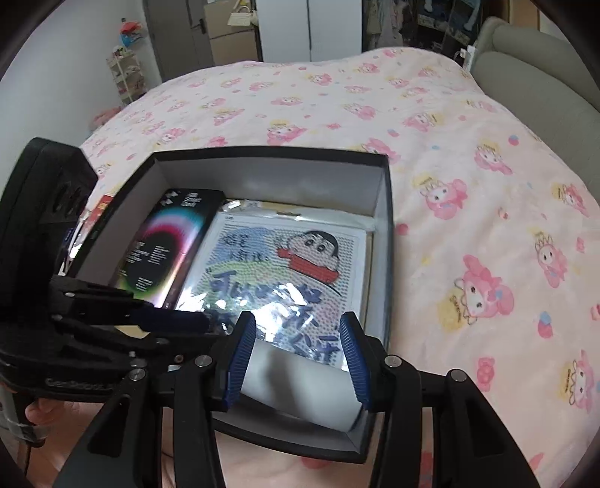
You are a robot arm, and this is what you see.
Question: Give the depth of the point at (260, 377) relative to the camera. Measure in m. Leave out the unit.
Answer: 0.129

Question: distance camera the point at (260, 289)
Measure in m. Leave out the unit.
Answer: 0.204

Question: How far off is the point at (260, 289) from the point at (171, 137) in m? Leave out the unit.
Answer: 0.501

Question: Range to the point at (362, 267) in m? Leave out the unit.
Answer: 0.208

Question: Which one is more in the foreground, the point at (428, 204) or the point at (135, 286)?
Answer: point at (135, 286)

